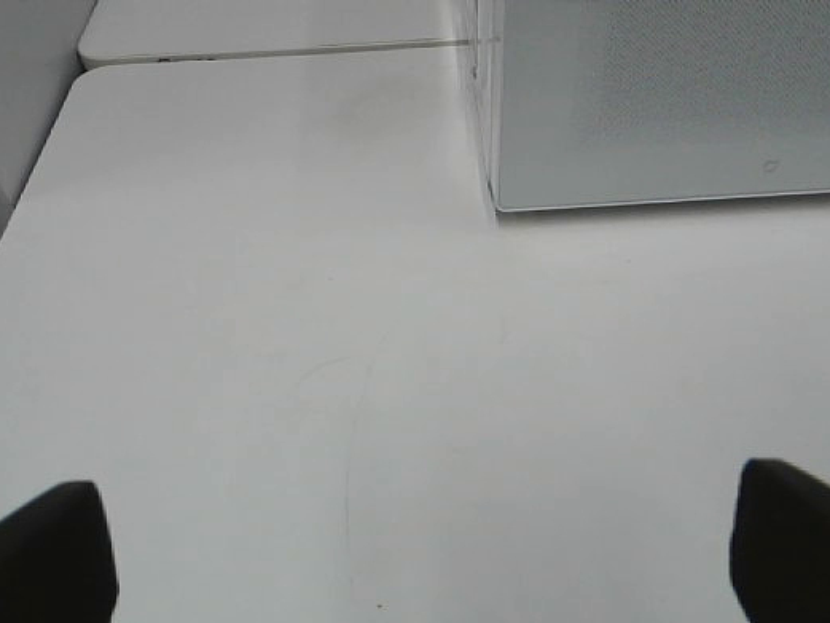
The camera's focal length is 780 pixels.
How deep is the microwave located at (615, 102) relative to the fingertips, in the gripper's pointing direction (cm)? Return JSON. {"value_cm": 38.2}
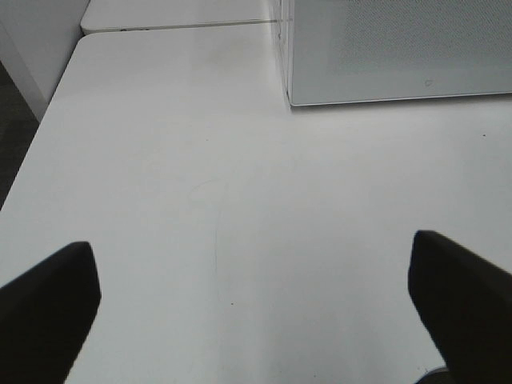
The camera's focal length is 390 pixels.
How deep is the microwave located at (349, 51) relative to the fingertips, in the gripper's pointing direction (cm)? Return JSON. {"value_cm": 38.2}
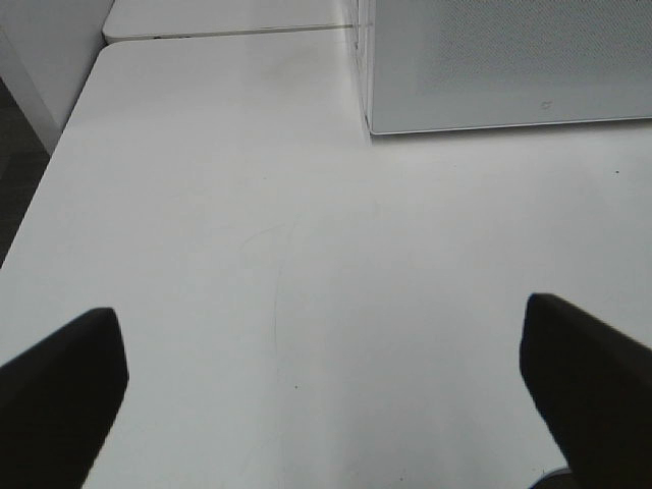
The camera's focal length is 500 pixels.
How deep is the microwave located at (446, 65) relative to the fingertips, in the gripper's pointing direction (cm)? Return JSON. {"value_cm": 37.6}
